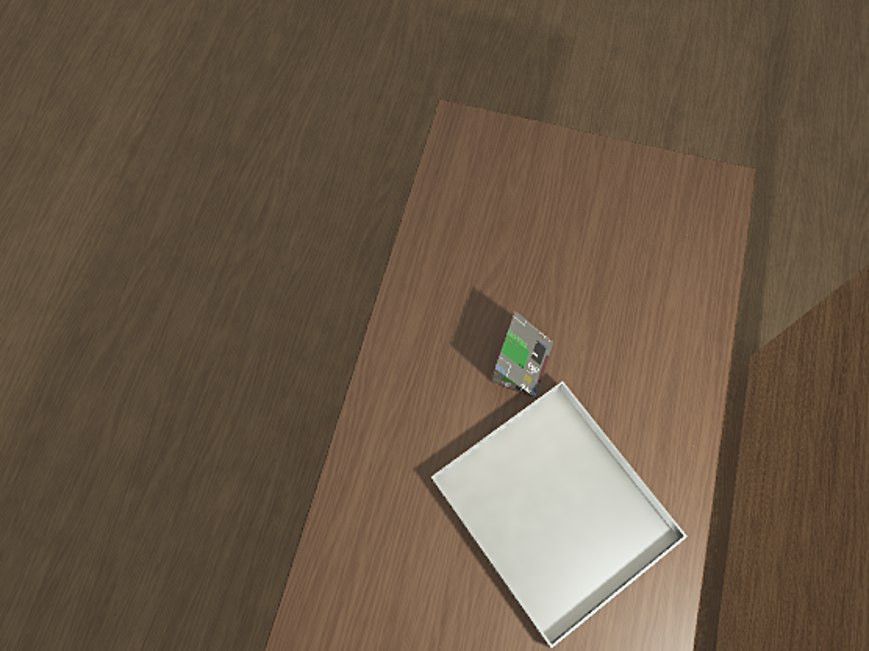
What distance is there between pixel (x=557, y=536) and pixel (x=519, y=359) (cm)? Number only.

24.4

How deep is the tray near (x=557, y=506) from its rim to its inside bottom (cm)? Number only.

2.6

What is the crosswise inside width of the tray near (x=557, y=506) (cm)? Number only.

22.4

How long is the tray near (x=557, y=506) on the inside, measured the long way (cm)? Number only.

25.6

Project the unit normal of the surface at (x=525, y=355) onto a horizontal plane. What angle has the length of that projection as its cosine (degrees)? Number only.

42

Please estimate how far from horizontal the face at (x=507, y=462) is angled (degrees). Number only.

0

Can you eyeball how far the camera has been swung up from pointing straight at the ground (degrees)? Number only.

19

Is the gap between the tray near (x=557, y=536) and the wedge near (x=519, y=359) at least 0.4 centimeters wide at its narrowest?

Yep.

